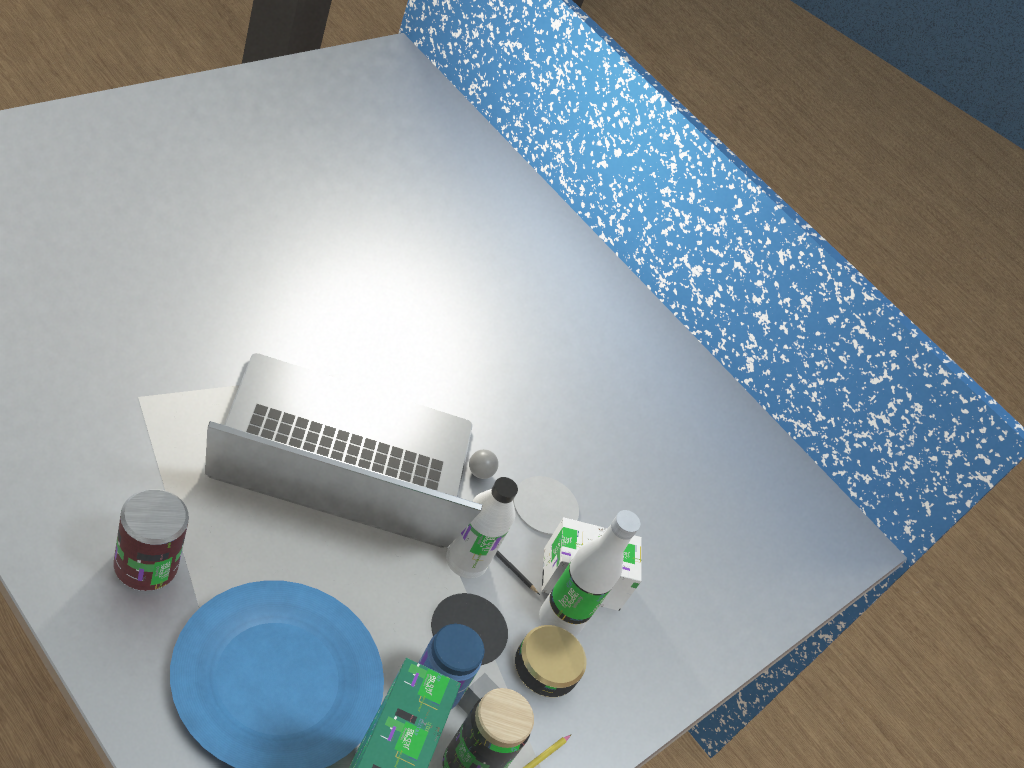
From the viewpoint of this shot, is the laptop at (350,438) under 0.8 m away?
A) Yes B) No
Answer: B) No
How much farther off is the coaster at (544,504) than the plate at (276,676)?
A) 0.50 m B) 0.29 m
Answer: B) 0.29 m
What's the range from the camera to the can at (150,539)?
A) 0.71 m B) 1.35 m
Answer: B) 1.35 m
